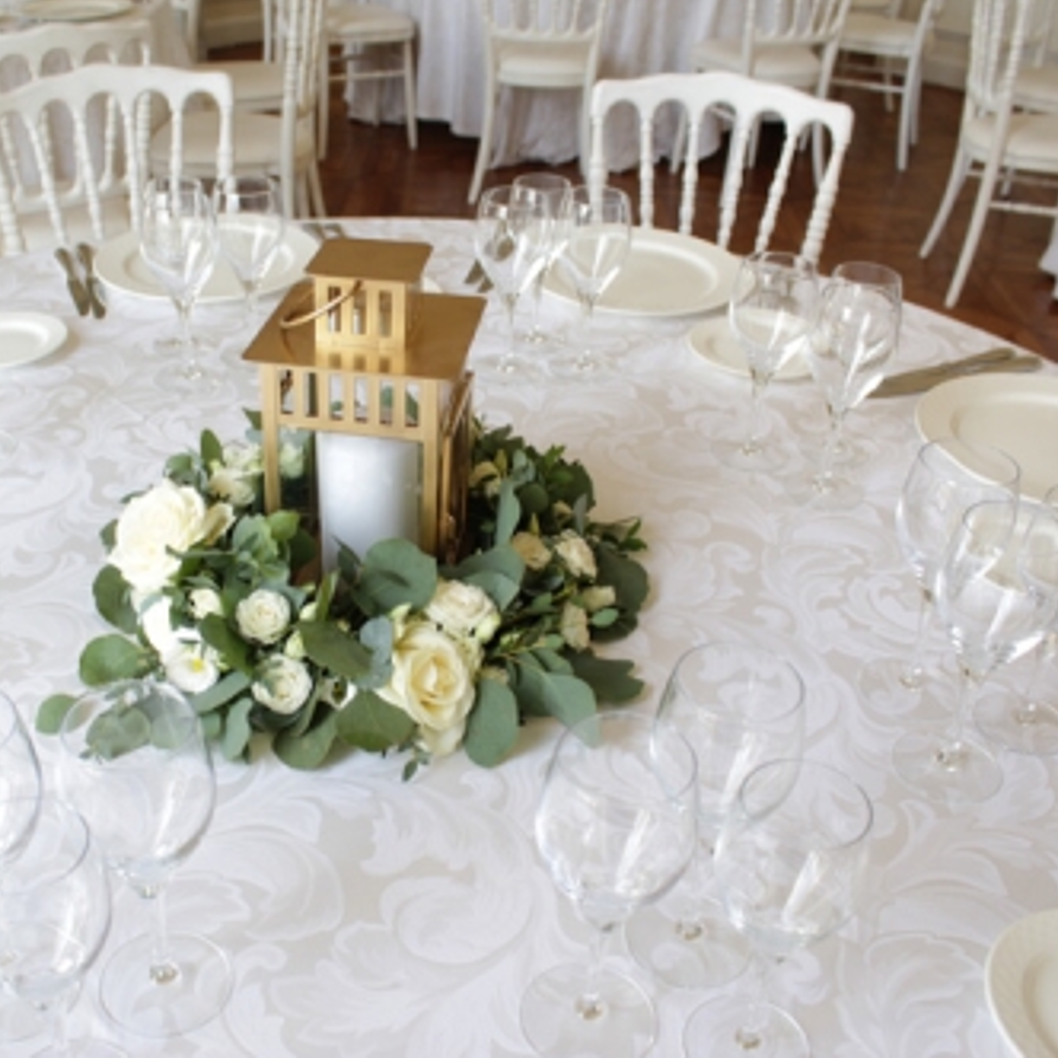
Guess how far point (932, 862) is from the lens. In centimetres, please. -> I'd say 128.4 centimetres.
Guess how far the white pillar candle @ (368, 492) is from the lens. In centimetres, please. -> I'd say 141.1 centimetres.
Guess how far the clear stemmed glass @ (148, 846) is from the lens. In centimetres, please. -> I'd say 117.0 centimetres.
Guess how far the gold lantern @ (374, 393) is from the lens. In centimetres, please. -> I'd say 135.9 centimetres.
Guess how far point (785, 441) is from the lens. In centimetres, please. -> I'd say 180.0 centimetres.
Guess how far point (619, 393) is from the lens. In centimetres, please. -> I'd say 188.4 centimetres.
